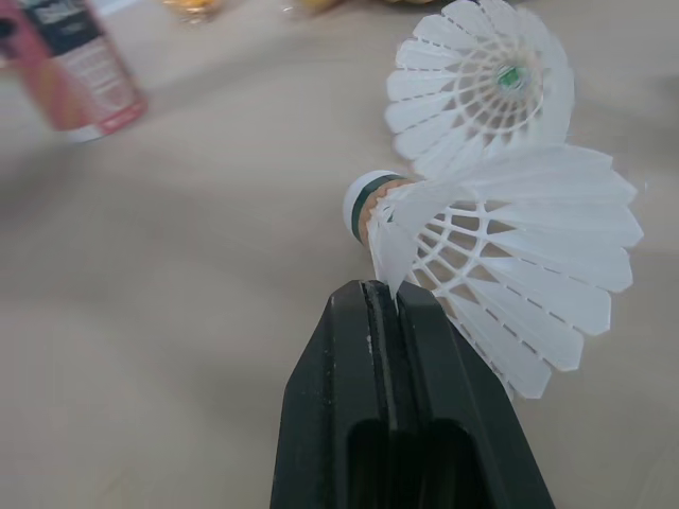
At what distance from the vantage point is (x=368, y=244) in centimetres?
12.7

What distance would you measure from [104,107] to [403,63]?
0.208 metres

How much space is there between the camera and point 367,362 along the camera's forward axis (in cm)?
6.5

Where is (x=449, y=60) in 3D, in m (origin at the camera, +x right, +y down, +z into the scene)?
(0.046, -0.083, 0.175)

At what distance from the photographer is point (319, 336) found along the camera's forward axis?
0.243 ft

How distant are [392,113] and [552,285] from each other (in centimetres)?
11.4

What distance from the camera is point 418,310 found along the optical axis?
0.254 ft

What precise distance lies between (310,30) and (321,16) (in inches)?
1.34

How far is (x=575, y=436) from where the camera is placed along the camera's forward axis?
92 mm

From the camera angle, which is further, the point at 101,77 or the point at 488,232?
the point at 101,77

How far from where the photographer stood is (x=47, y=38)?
0.804 feet

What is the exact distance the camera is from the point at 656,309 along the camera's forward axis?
4.38 inches

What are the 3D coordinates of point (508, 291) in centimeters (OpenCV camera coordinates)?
(4.6, 0.9, 11.3)

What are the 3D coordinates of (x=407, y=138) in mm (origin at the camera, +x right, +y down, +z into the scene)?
(30, -53, 187)

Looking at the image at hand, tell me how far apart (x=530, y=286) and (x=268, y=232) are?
10.1 cm

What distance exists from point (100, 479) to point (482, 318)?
113 mm

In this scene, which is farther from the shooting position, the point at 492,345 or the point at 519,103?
the point at 519,103

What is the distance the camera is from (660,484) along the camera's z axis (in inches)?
3.28

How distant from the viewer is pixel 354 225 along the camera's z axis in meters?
0.139

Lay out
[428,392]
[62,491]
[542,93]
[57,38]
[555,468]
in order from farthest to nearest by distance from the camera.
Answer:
[57,38], [542,93], [62,491], [555,468], [428,392]

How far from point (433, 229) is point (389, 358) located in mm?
73

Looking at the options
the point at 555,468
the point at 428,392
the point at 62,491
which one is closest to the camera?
the point at 428,392
